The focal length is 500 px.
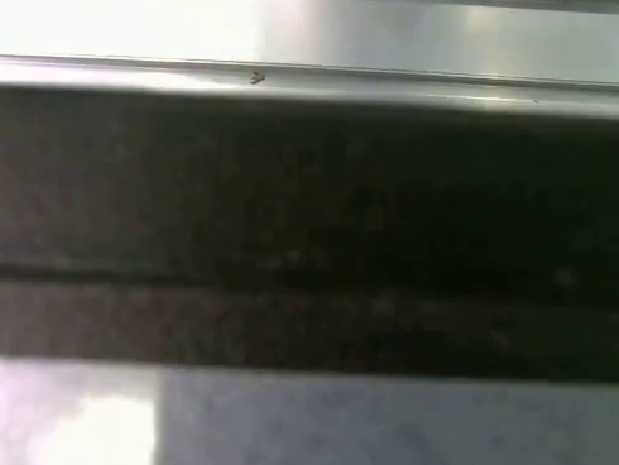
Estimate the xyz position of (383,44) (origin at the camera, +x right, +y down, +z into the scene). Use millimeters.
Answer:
(30, -77, 207)

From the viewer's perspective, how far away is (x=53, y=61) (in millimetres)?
204

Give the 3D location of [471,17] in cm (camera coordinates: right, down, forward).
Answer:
(6.7, -8.9, 20.8)

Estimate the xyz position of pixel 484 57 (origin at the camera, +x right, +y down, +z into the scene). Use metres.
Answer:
(0.072, -0.072, 0.207)

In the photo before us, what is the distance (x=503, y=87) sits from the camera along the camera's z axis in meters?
0.208

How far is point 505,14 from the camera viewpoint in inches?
8.19

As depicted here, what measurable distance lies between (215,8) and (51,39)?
69 millimetres

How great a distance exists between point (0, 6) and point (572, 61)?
0.778ft

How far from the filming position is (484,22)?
208 millimetres

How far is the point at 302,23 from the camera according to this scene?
20.7 cm

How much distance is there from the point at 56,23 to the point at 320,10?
0.109m

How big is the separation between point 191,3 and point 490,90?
0.129 metres

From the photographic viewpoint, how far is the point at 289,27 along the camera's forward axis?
20.7 centimetres

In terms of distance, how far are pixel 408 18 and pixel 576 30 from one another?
0.229ft

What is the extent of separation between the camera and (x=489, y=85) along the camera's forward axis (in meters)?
0.208

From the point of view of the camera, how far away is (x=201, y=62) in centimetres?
20.6

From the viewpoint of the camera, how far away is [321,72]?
0.680ft
